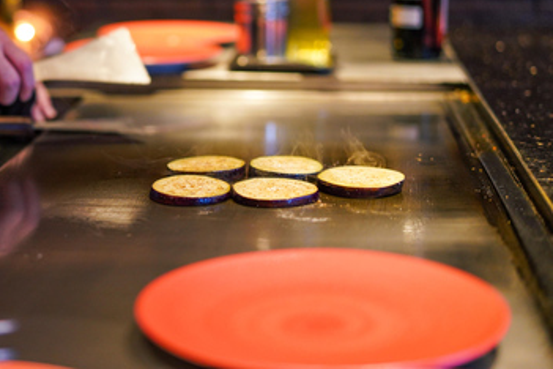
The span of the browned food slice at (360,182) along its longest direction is 0.09 m.
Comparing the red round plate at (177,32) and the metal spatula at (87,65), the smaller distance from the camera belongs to the metal spatula.
